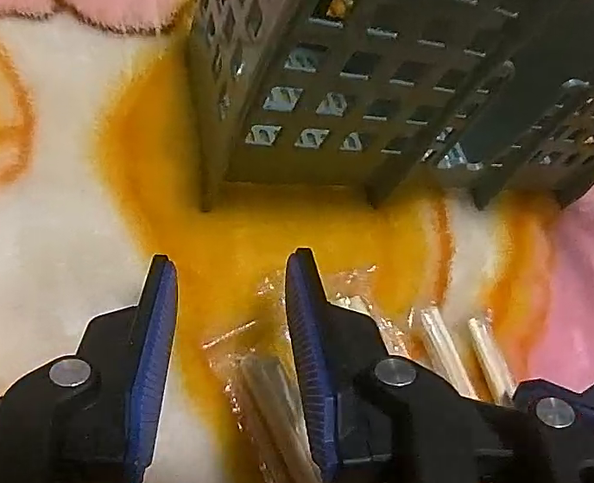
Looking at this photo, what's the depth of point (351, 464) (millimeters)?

That's 70 mm.

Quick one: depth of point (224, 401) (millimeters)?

Roughly 129 mm from the viewpoint.

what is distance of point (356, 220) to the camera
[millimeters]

Around 170 mm.

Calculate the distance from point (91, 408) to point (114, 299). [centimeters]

5.6 cm

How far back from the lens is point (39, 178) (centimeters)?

Somewhere near 13.0 cm.

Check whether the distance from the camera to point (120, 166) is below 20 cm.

yes

